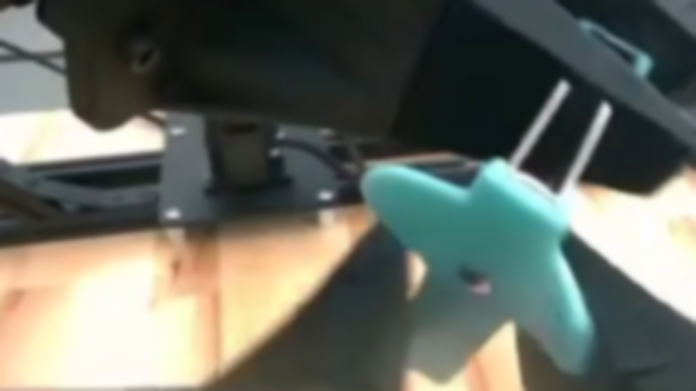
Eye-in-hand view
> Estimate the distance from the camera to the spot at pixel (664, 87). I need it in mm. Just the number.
98
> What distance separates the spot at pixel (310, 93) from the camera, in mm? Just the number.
98
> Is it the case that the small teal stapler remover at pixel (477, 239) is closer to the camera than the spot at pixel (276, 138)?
yes
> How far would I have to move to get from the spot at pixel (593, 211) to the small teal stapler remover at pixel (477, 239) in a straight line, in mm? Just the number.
480
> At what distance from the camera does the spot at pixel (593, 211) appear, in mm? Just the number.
528
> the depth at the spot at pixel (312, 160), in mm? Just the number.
541
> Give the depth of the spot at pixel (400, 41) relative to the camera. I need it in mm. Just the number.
86
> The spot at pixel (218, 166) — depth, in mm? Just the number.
519
